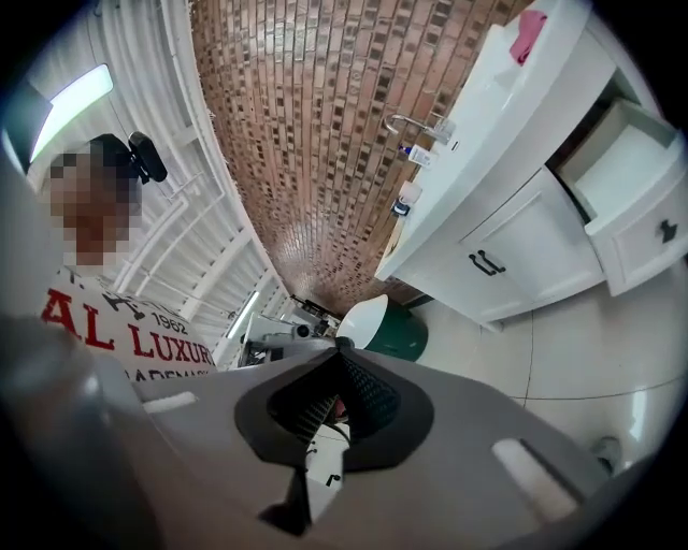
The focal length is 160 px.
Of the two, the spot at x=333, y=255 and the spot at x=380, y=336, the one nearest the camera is the spot at x=380, y=336.
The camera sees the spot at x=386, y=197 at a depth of 102.1 cm.
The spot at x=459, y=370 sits 85.1 cm from the camera.
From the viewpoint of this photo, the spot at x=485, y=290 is 50.3 cm away.
